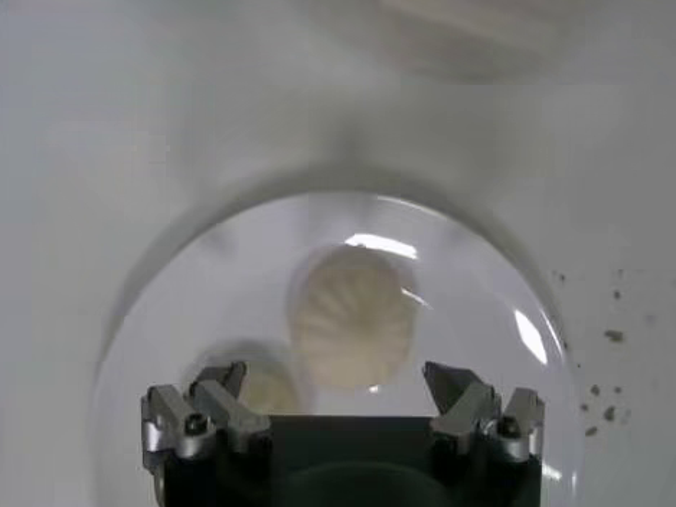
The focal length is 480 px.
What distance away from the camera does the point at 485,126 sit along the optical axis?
336mm

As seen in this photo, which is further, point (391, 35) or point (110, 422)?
point (391, 35)

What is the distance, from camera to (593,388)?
33.7 cm

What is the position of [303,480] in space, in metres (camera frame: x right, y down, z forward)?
(-0.010, 0.063, 0.130)

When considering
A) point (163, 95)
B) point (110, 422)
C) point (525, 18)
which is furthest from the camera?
point (525, 18)

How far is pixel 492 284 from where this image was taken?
31.9cm

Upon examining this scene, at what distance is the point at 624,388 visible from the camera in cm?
34.0

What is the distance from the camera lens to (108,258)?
300mm

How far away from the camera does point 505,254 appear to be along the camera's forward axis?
0.334 m

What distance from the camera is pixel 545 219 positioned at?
1.112 feet

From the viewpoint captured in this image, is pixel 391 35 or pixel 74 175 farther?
pixel 391 35

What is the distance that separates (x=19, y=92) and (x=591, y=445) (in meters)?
0.451

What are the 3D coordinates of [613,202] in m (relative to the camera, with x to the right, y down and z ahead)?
(0.193, -0.036, 0.346)

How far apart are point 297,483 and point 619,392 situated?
0.974ft

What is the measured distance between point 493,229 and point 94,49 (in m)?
0.292

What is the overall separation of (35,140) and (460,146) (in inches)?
11.08

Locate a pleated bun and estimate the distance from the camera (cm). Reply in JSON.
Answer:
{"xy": [350, 317], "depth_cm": 31.3}

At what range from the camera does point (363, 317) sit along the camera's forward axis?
0.314 meters
